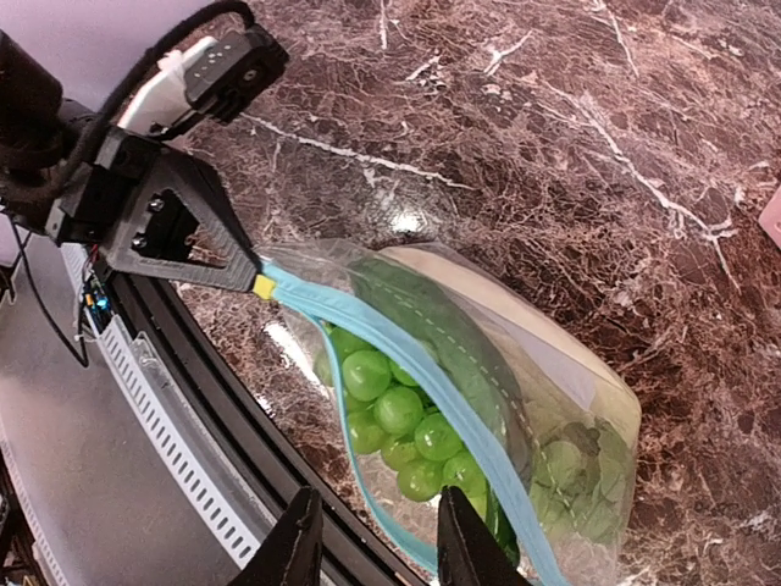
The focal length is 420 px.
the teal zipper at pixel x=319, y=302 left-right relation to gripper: left
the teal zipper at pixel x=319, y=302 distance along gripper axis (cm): 8.0
